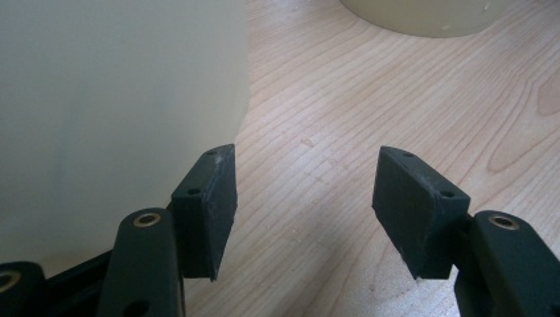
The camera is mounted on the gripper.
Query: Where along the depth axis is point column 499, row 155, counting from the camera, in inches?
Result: 5.7 inches
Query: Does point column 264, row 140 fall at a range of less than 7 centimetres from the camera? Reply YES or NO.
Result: NO
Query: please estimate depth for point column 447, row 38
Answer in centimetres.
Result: 20.0 centimetres
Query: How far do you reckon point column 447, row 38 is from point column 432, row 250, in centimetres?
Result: 18.6 centimetres
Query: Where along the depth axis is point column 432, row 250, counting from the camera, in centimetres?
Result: 7.1 centimetres
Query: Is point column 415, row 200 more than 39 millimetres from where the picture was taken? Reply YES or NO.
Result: YES
